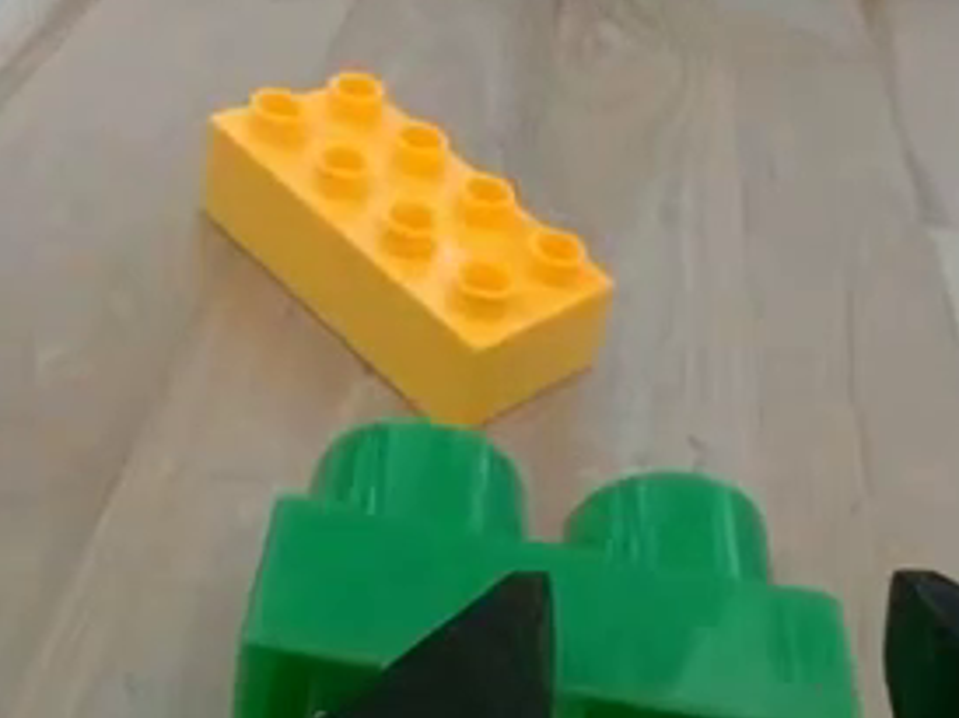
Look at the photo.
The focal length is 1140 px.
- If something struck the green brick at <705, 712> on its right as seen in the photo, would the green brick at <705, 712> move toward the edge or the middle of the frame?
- The middle.
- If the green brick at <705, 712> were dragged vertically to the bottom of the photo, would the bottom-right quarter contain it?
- Yes.
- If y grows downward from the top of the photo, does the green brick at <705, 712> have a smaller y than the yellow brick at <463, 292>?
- No.
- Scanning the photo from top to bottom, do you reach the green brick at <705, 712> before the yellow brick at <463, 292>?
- No.
